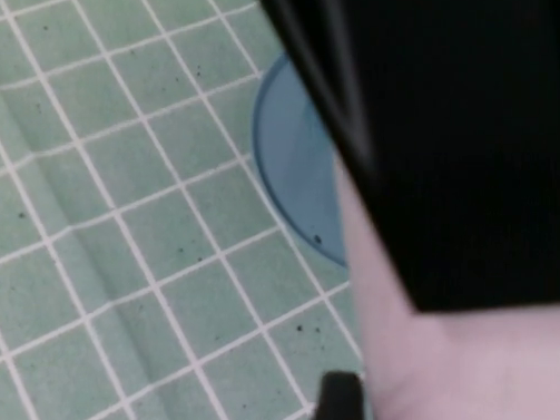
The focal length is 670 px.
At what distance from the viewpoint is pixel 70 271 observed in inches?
15.11

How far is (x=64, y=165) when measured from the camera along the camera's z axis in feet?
1.35

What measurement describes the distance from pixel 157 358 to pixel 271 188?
0.412 feet

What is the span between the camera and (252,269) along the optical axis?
0.40 metres

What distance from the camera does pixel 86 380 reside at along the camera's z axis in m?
0.36

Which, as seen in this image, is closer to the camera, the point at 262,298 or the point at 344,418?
the point at 344,418

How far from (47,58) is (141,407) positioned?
234 mm

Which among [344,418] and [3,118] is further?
[3,118]

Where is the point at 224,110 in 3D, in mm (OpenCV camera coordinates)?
(-37, -66, 450)

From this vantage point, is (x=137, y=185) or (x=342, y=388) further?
(x=137, y=185)

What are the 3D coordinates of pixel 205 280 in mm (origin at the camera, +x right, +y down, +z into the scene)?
(-44, 41, 395)

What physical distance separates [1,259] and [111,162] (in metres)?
0.09

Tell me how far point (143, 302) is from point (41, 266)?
6.0 centimetres

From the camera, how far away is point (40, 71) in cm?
43.8

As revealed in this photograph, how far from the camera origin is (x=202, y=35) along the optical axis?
1.557ft

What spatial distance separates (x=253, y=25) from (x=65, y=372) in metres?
0.27

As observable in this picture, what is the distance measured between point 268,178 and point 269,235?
3.8 centimetres

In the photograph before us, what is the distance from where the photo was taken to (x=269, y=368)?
37.5cm

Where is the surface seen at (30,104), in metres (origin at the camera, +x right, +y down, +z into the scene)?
(-0.156, -0.066, 0.427)

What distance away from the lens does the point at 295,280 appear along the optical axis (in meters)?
0.40

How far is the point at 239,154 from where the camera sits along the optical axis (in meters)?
0.44
